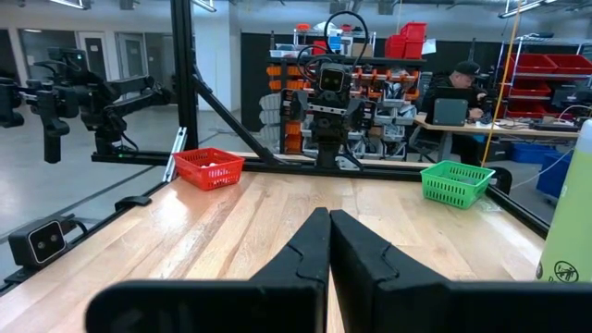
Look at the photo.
(1) Compare the depth of the spot at pixel (474, 47) and the spot at pixel (453, 105). Which is farther?
Solution: The spot at pixel (474, 47).
(2) Estimate, in the real 3D scene, the distance from the spot at pixel (219, 154) to the spot at pixel (377, 130). Give it in m.
Solution: About 1.86 m.
(3) What is the distance between the spot at pixel (534, 223) and the spot at pixel (474, 47), measured point to point in m?
Solution: About 4.91 m.
(4) How far away from the viewer does the spot at pixel (264, 137) sit in m?
Solution: About 2.98 m.
(5) how far between the spot at pixel (453, 105) and the spot at pixel (351, 259)
Give it in m.
Solution: About 2.41 m.
(6) Pick the farther one: the spot at pixel (219, 154) or the spot at pixel (351, 259).
Solution: The spot at pixel (219, 154).
